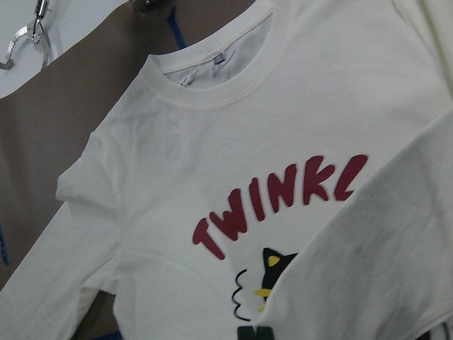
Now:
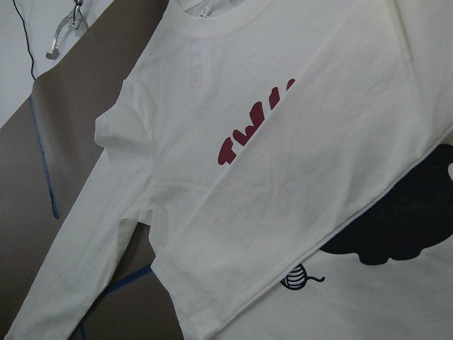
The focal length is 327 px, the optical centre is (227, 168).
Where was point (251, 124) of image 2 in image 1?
[229, 210]
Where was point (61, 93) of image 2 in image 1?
[16, 126]
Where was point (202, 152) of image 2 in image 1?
[175, 228]
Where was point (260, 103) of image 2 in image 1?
[239, 190]
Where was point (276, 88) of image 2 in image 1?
[256, 179]
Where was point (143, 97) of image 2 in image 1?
[113, 154]
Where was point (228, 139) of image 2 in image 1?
[204, 219]
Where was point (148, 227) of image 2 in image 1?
[114, 295]
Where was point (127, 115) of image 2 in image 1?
[94, 171]
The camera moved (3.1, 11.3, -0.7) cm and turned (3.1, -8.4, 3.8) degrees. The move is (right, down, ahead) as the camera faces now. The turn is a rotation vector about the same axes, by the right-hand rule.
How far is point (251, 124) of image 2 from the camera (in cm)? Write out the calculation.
Match in image 1: (229, 210)
Lens distortion: small
Corrected for the turn = (229, 210) rotated by (-3.1, 8.4, -3.8) degrees = (281, 227)
Shift in y = 227 - 124 = 103 px
Pixels from centre = 227 - 168 = 59 px
Depth = (focal length * move down - pixels from centre * move ahead) / shift = (327 * 11.3 - 59 * (-0.7)) / 103 = (3695.1 - (-41.3)) / 103 = 3736.4 / 103 = 36.3 cm
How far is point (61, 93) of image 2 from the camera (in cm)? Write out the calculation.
Match in image 1: (16, 126)
Lens distortion: small
Corrected for the turn = (16, 126) rotated by (-3.1, 8.4, -3.8) degrees = (78, 158)
Shift in y = 158 - 93 = 65 px
Pixels from centre = 158 - 168 = -10 px
Depth = (focal length * move down - pixels from centre * move ahead) / shift = (327 * 11.3 - (-10) * (-0.7)) / 65 = (3695.1 - 7) / 65 = 3688.1 / 65 = 56.7 cm
